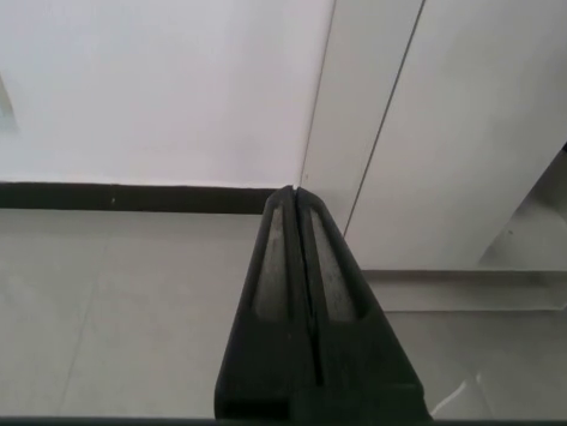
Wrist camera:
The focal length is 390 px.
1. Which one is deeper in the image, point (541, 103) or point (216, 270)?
Point (216, 270)
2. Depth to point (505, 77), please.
35.6 cm
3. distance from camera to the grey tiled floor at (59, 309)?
54.1 cm
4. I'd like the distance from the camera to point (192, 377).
50.7 cm
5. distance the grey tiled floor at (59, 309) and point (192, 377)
21.7 cm
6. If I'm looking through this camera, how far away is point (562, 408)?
56.9 cm
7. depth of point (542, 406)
56.6 cm
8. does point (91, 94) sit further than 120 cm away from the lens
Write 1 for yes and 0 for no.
0
